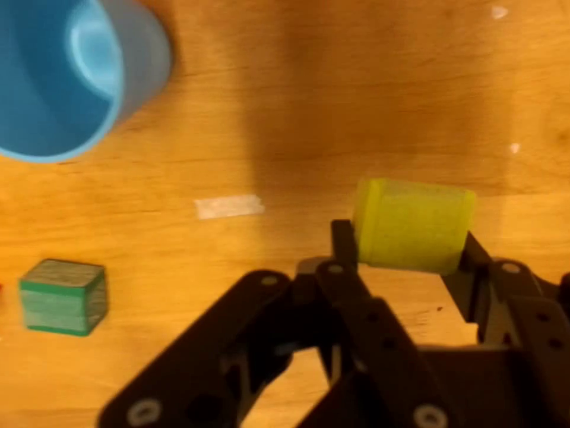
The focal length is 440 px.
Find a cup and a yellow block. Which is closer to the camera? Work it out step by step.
Cup: pixel (43, 84), depth ≈ 22.9 cm
Yellow block: pixel (417, 229), depth ≈ 14.3 cm
Depths: 14.3 < 22.9
Closer to the camera: yellow block
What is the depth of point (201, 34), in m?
0.245
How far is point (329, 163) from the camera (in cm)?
26.9
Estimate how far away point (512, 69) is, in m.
0.245
